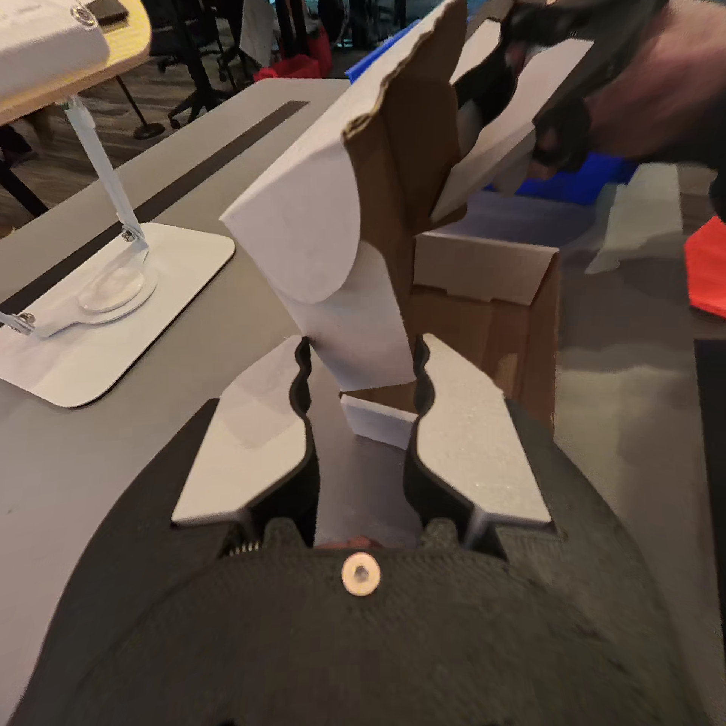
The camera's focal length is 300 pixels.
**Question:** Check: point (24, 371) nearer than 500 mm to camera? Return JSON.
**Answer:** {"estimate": true}

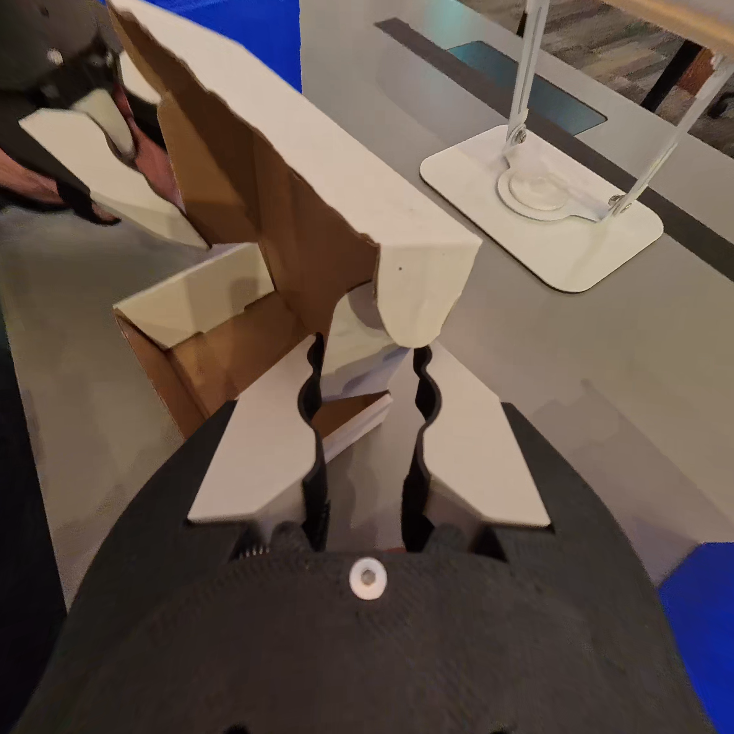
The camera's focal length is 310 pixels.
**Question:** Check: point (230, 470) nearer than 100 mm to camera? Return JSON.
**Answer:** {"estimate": true}

